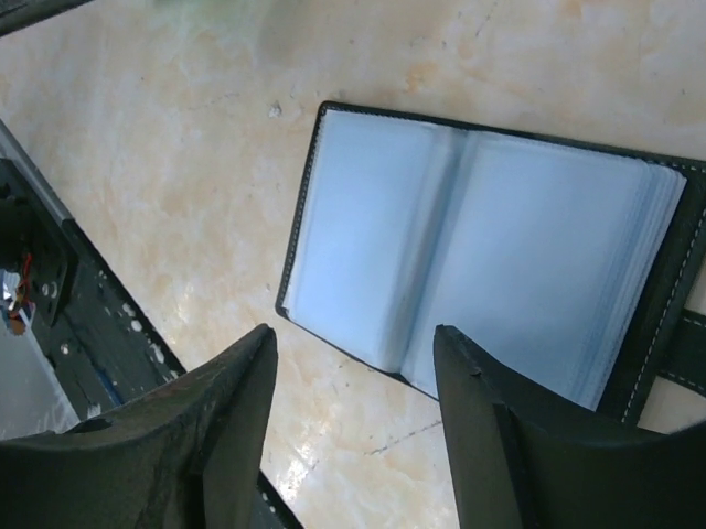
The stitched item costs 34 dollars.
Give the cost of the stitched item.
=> It costs 34 dollars.
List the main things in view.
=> card holder, gripper fingers, marbled surface, dark metal bar
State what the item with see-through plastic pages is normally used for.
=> It is normally used for storing cards.
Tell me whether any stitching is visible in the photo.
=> yes, there is stitching
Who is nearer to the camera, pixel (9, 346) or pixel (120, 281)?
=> Pixel (120, 281).
